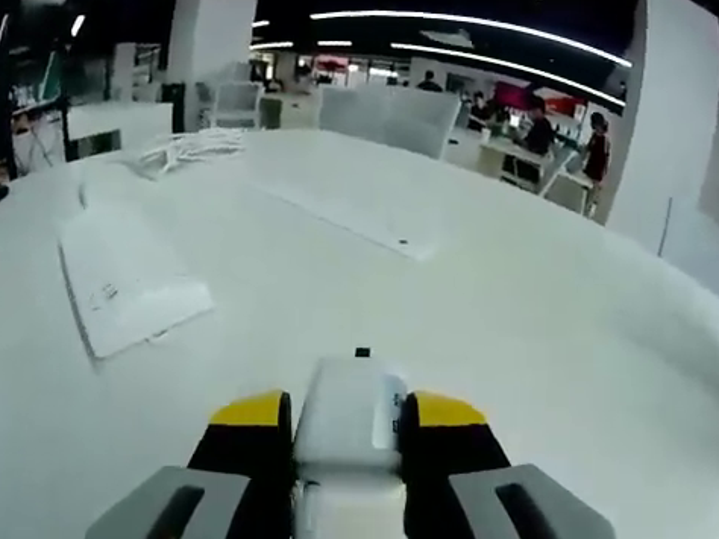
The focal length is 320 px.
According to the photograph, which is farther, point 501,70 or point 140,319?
point 501,70

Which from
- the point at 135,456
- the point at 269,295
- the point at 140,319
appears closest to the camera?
the point at 135,456

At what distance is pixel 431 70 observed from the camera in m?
4.393

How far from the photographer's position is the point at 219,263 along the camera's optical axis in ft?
0.839

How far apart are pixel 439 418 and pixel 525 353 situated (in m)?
0.166

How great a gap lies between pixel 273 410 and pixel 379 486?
0.040 metres

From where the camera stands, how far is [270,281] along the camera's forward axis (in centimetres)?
24.8

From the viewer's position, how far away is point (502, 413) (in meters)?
0.168

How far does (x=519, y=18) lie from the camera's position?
9.220 feet

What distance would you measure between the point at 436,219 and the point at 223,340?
32.7 cm

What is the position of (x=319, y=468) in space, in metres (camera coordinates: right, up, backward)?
(-0.011, -0.057, -0.079)

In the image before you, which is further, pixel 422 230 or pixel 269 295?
pixel 422 230

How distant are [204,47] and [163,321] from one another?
4.863 metres

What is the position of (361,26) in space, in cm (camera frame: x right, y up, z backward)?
(6.6, 397.7, -416.1)

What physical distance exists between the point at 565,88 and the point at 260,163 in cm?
501.2

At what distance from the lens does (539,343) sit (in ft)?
0.753

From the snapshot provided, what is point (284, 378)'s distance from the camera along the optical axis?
0.563 ft

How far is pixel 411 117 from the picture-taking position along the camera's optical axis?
99.7cm

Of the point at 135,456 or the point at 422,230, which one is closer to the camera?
the point at 135,456

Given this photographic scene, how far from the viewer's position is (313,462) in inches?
3.11

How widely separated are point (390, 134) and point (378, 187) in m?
0.672

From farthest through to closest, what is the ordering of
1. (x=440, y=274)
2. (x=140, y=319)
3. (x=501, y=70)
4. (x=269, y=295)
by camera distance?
(x=501, y=70), (x=440, y=274), (x=269, y=295), (x=140, y=319)

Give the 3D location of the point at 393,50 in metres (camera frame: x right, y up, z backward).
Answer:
(0.591, 3.605, -4.393)
